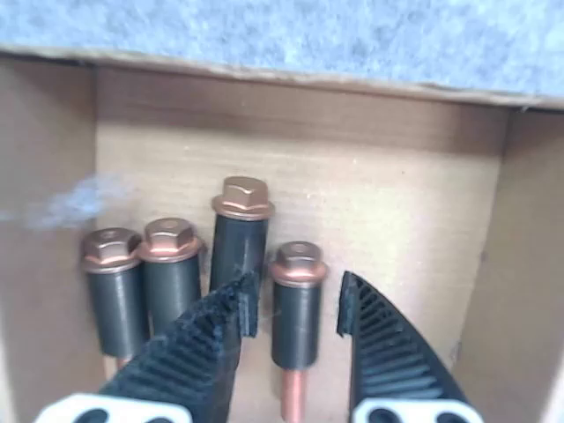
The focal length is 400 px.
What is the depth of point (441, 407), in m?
0.074
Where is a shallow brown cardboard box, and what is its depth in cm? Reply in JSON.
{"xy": [426, 187], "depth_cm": 14.1}
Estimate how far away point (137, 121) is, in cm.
13.4
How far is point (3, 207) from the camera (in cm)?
9.4
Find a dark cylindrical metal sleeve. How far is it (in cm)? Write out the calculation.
Location: (296, 304)
Edges: (273, 325), (318, 326)
Apparent size = sqrt((318 - 273)**2 + (326 - 325)**2) = 45 px
Actual size ~ 1.6 cm
Depth = focal length * actual size / apparent size = 400 * 1.6 / 45 = 14.2 cm
